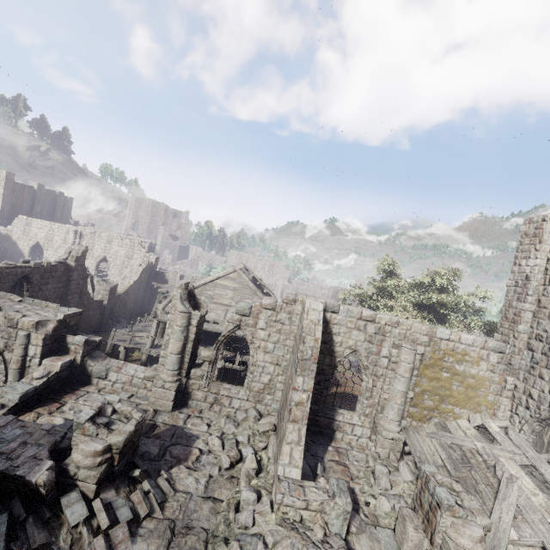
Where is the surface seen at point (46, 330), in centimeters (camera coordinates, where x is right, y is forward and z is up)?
(-957, 1153, -232)

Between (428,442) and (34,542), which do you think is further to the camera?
(428,442)

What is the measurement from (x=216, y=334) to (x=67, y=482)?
1377 cm

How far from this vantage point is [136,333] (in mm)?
19812

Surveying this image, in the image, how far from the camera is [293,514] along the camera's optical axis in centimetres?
744

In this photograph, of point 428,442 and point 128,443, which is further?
point 428,442

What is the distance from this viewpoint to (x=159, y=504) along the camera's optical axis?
7613 mm

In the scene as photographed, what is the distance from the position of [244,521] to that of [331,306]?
7890 millimetres

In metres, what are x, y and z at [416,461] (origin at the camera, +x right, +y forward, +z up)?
(5.52, 10.74, -7.27)

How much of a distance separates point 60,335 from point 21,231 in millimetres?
32727

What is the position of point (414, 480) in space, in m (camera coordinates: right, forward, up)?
(5.10, 10.04, -7.51)

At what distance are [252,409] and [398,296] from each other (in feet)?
46.3

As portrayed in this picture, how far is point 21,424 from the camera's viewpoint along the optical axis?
7555mm

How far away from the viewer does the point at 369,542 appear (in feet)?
25.6

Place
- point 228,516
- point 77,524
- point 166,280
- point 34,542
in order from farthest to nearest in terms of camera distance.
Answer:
point 166,280 > point 228,516 > point 77,524 > point 34,542

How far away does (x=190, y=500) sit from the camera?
796cm

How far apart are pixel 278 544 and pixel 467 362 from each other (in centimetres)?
1061

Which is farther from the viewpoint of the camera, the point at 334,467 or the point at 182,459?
the point at 334,467

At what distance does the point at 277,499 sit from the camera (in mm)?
7570

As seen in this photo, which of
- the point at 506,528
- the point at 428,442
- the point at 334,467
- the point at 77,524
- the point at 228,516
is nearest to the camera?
the point at 77,524

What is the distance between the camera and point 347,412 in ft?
42.1

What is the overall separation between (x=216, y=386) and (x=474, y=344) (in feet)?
39.0

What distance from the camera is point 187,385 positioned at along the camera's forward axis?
1247 cm
